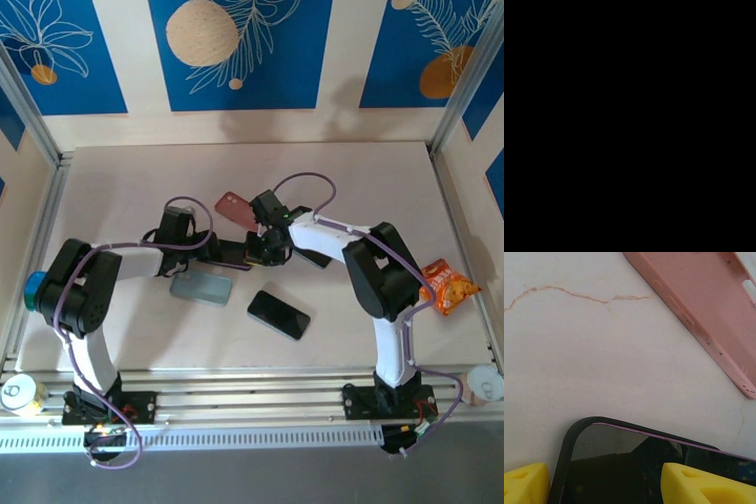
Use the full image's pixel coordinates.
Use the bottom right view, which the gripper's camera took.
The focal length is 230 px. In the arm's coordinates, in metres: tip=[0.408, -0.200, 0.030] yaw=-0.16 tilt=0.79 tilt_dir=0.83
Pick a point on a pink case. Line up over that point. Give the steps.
Pink case: pixel (716, 304)
Going straight down, the gripper lands at: (597, 472)
Error right in the image ≈ 0.095 m
Error up in the image ≈ 0.106 m
Image right, in the arm's axes = (cos(yaw), sin(yaw)) = (cos(-0.16), sin(-0.16)) = (0.987, -0.159)
Image up, in the arm's axes = (-sin(yaw), cos(yaw)) = (0.159, 0.987)
Move = error right × image right + error up × image up = 0.095 × (0.987, -0.159) + 0.106 × (0.159, 0.987) = (0.111, 0.090) m
Target = tip + move = (0.408, -0.200) + (0.111, 0.090) = (0.519, -0.110) m
Distance to move = √(0.111² + 0.090²) = 0.143 m
Already lined up (within 0.02 m)? 0.143 ≥ 0.02, so no
